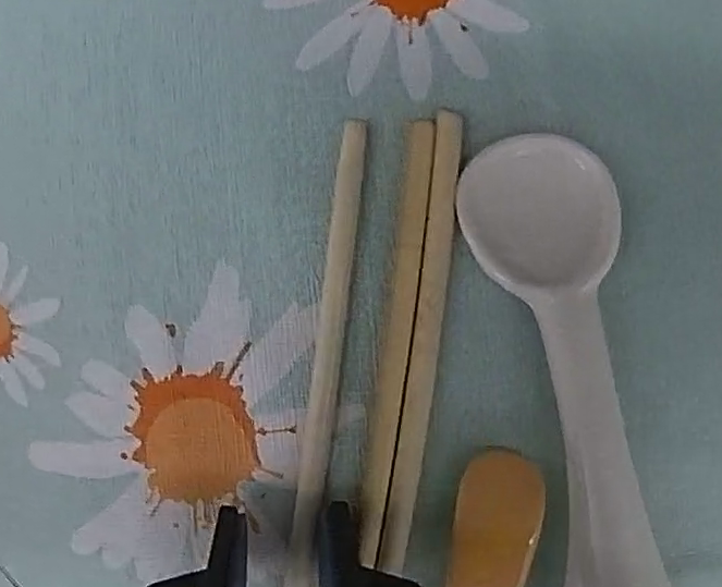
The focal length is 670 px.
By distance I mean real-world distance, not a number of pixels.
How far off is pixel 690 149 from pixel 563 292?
38 mm

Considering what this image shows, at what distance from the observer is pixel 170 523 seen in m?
0.11

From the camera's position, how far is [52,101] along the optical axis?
116 millimetres

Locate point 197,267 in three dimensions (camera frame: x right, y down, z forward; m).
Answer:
(-0.028, -0.005, 0.114)

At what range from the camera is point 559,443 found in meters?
0.11

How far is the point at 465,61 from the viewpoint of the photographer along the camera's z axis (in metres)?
0.11

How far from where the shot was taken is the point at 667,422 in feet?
0.36

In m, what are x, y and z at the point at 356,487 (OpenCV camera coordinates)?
(0.000, 0.033, 0.112)

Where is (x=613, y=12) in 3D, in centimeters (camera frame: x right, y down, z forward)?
(4.9, -5.3, 11.2)

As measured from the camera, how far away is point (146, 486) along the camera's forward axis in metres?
0.11

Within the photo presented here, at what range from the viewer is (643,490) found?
10.9cm

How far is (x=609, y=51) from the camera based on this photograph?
112 millimetres

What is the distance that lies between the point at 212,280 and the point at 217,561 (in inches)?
1.86

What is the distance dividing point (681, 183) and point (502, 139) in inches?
1.34

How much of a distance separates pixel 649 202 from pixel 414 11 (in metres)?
0.05

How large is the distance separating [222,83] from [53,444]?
0.07 metres

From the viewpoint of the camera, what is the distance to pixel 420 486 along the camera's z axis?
11.1 cm

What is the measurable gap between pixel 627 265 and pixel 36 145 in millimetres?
110
